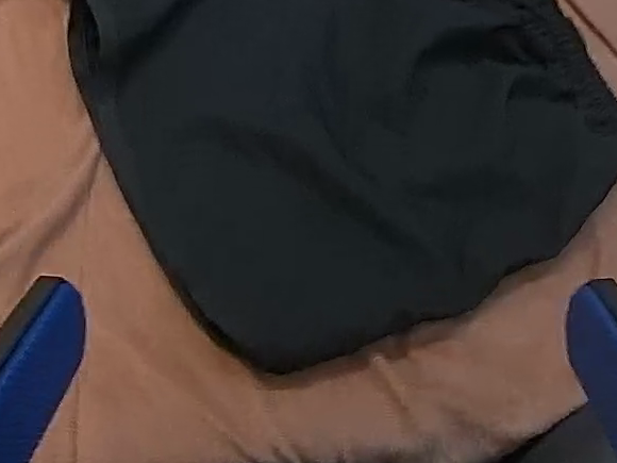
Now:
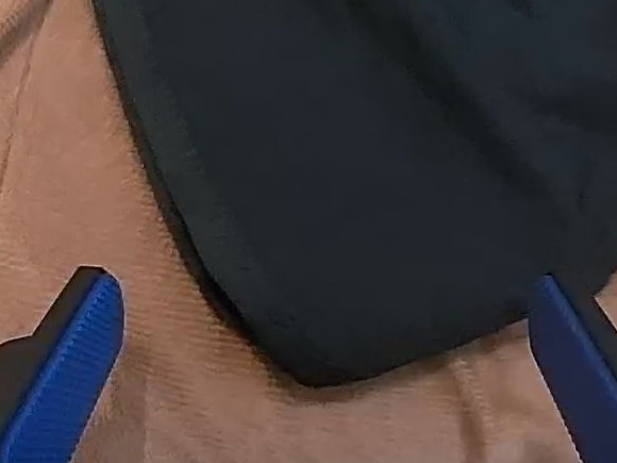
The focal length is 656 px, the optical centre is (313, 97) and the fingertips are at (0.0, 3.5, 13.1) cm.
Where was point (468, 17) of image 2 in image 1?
[356, 148]
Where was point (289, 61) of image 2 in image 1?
[238, 196]
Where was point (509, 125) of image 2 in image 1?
[390, 212]
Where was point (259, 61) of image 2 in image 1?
[219, 199]
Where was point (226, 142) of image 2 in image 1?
[205, 246]
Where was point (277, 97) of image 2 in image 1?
[233, 218]
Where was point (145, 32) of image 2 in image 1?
[150, 196]
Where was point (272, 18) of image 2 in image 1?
[225, 173]
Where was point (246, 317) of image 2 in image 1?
[233, 341]
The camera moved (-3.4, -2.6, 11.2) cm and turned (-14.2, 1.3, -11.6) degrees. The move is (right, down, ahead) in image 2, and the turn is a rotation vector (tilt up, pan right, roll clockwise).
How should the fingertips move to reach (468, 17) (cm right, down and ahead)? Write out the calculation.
Match in image 1: (356, 148)
Lens distortion: small
Without the rotation = (356, 148) rotated by (14.2, -1.3, 11.6) degrees = (347, -8)
Shift in x = 347 − 468 = -121 px
Pixels from centre = 347 − 313 = 34 px
Depth = (focal length × move right − pixels from centre × move ahead) ÷ shift = (656 × (-3.4) − 34 × 11.2) ÷ (-121) = (-2230.4 − 380.8) ÷ (-121) = -2611.2 ÷ (-121) = 21.6 cm
Right of the camera = (x − centre x) × depth ÷ focal length = (468 − 313) × 21.6 ÷ 656 = 5.1 cm
Down from the camera = (y − centre y) × depth ÷ focal length = (17 − 97) × 21.6 ÷ 656 = -2.6 cm
From the fingertips = (right, down, depth) − fingertips = (5.1, -2.6, 21.6) − (0.0, 3.5, 13.1) = (5.1, -6.1, 8.5) cm
Would the fingertips close on that exact spot? no
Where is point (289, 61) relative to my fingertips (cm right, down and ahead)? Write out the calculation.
Match in image 1: (238, 196)
Lens distortion: small
Without the rotation = (238, 196) rotated by (14.2, -1.3, 11.6) degrees = (221, 15)
Shift in x = 221 − 289 = -68 px
Pixels from centre = 221 − 313 = -92 px
Depth = (focal length × move right − pixels from centre × move ahead) ÷ shift = (656 × (-3.4) − (-92) × 11.2) ÷ (-68) = (-2230.4 − (-1030.4)) ÷ (-68) = -1200 ÷ (-68) = 17.6 cm
Right of the camera = (x − centre x) × depth ÷ focal length = (289 − 313) × 17.6 ÷ 656 = -0.6 cm
Down from the camera = (y − centre y) × depth ÷ focal length = (61 − 97) × 17.6 ÷ 656 = -1.0 cm
From the fingertips = (right, down, depth) − fingertips = (-0.6, -1.0, 17.6) − (0.0, 3.5, 13.1) = (-0.6, -4.5, 4.5) cm
Would the fingertips close on that exact spot? no
